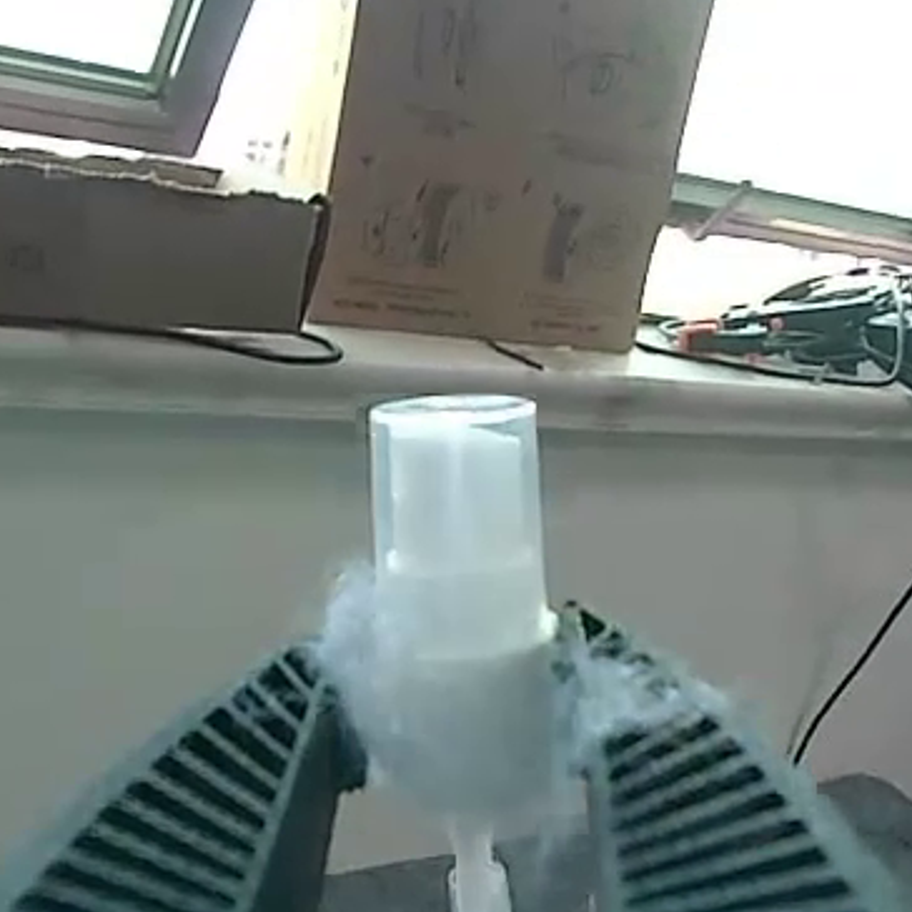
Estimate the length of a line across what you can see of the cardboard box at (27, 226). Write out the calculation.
Physical size ≈ 5.8 cm
Opposite edges: (20, 319), (33, 152)
Size in the image = √((33 - 20)² + (319 - 152)²) = 168 px
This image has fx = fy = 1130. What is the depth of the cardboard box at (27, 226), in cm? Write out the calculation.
Depth = focal length · physical size / size in the image = 1130 · 5.8 / 168 = 39.0 cm
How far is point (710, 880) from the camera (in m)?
0.090
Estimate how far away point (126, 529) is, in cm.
46.0
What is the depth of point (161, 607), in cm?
47.6
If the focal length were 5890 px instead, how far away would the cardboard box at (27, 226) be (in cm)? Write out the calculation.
Depth = focal length · physical size / size in the image = 5890 · 5.8 / 168 = 203.3 cm
